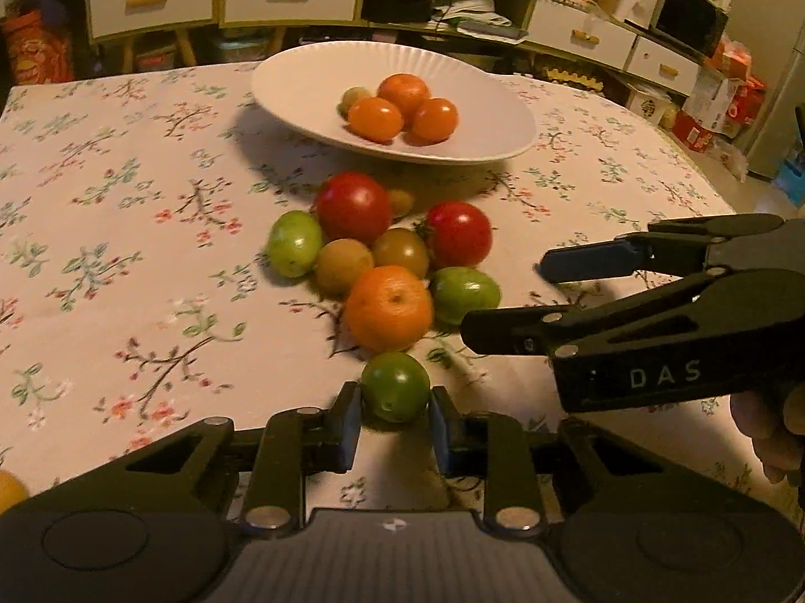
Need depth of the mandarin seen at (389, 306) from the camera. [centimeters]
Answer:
The camera is 16.7 centimeters from the mandarin seen at (389, 306).
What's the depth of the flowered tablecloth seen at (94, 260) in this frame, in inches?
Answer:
It's about 7.3 inches away.
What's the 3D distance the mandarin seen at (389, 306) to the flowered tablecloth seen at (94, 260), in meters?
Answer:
Estimated: 0.161 meters.
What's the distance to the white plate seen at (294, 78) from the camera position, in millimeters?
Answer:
Looks like 285 millimeters.
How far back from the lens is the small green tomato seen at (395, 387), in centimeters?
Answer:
Looks like 14.8 centimeters.
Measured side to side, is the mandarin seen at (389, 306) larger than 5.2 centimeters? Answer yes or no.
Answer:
no
